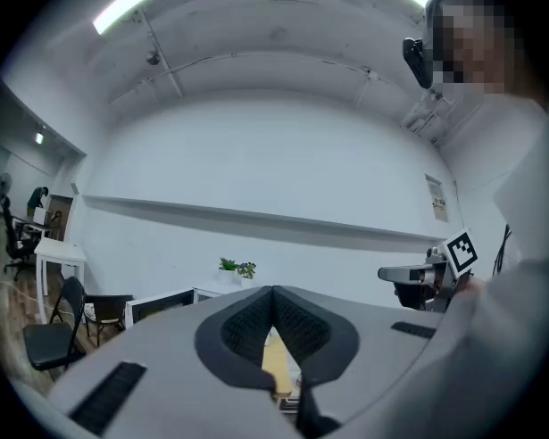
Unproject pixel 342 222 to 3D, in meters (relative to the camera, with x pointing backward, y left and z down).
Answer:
(-0.880, -0.472, 0.021)

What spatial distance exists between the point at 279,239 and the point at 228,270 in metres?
0.425

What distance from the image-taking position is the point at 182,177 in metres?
0.927

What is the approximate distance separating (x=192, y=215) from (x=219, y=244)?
0.346m

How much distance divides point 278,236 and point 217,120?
4.083 ft

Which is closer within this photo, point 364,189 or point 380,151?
point 364,189

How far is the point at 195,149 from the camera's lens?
38.97 inches

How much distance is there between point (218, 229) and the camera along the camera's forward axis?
99.6cm

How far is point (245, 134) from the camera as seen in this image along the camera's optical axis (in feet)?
3.382

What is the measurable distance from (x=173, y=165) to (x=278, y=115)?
1.061 meters

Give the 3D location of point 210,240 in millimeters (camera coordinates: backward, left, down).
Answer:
(-975, 498, 163)

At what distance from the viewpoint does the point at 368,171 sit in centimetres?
98.5

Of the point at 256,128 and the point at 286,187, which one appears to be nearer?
the point at 286,187

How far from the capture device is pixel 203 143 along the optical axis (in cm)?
100.5

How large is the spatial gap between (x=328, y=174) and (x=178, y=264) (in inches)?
54.80

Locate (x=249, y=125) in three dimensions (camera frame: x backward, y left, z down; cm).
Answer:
(-105.8, 22.1, -85.0)

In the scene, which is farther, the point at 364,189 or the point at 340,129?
the point at 340,129

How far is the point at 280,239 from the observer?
3.262ft

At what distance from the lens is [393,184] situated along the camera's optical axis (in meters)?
0.976

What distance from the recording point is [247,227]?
3.303ft

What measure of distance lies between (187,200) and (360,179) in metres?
1.351
